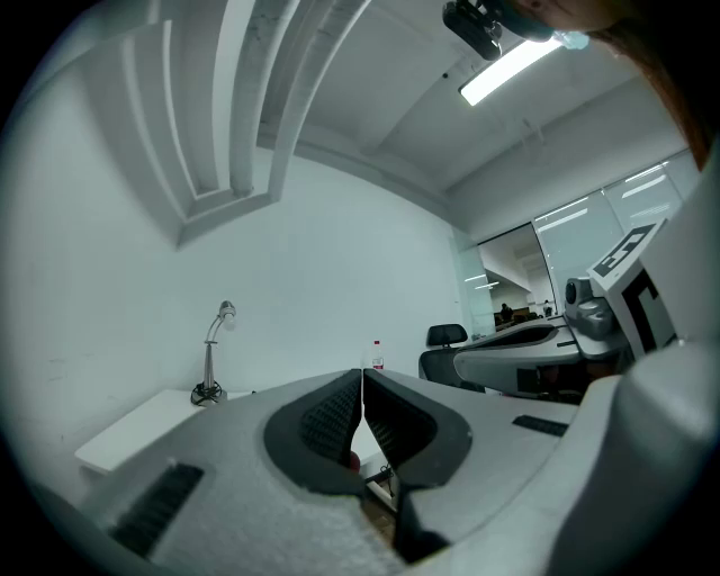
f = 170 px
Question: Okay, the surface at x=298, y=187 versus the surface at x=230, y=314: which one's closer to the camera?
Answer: Looks like the surface at x=230, y=314.

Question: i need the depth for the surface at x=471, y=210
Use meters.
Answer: It's 2.43 metres away.

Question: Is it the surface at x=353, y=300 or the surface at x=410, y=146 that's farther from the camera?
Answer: The surface at x=410, y=146 is more distant.

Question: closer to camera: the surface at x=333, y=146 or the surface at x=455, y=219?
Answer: The surface at x=333, y=146, it seems.

